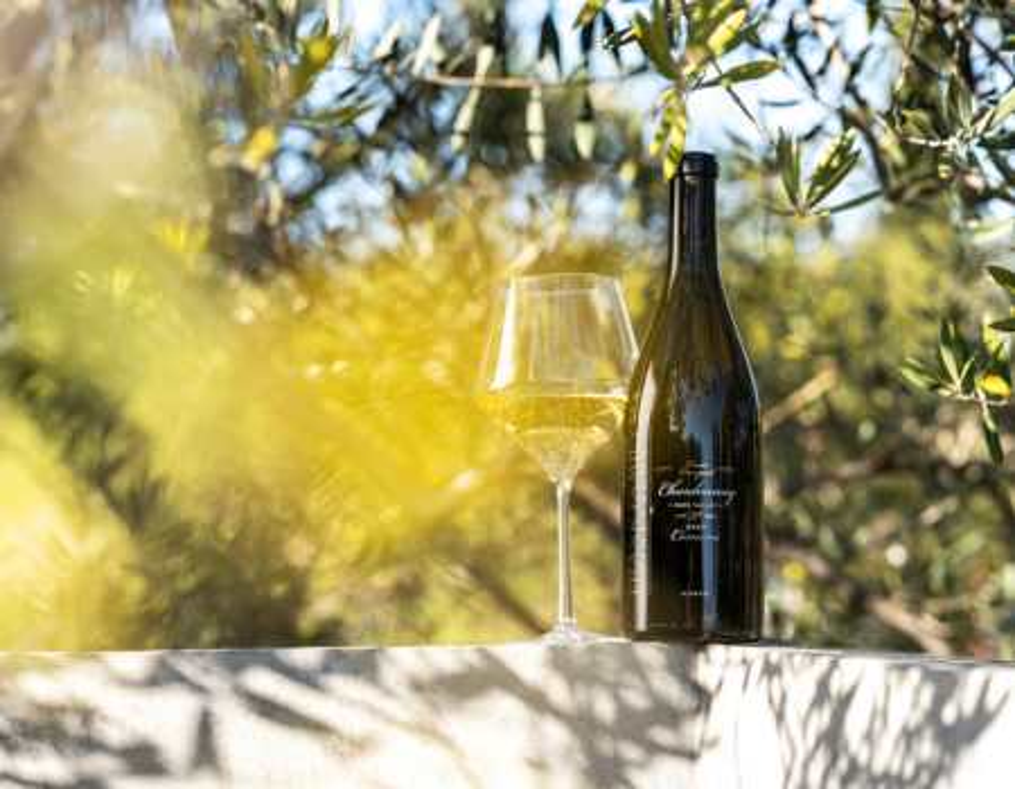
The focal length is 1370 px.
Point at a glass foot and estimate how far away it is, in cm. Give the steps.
Location: (567, 636)
Edges: (508, 643), (621, 639)
Apparent span = sqrt((621 - 508)^2 + (643 - 639)^2) = 113 px
Actual span: about 7.1 cm
Distance = focal length * actual span / apparent span = 1370 * 7.1 / 113 = 86.1 cm
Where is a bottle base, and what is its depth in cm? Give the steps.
Location: (698, 636)
Edges: (623, 634), (761, 639)
Apparent span = sqrt((761 - 623)^2 + (639 - 634)^2) = 138 px
Actual span: about 8.2 cm
Distance = focal length * actual span / apparent span = 1370 * 8.2 / 138 = 81.4 cm
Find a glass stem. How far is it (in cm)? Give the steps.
Location: (565, 555)
Edges: (562, 481), (567, 623)
Apparent span = sqrt((567 - 562)^2 + (623 - 481)^2) = 142 px
Actual span: about 9.1 cm
Distance = focal length * actual span / apparent span = 1370 * 9.1 / 142 = 87.8 cm
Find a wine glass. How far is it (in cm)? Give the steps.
Location: (558, 388)
Edges: (558, 276), (562, 641)
Apparent span = sqrt((562 - 558)^2 + (641 - 276)^2) = 365 px
Actual span: about 23.6 cm
Distance = focal length * actual span / apparent span = 1370 * 23.6 / 365 = 88.6 cm
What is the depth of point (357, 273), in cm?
123.7
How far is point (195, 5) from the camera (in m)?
1.091
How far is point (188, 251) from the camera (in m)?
1.132
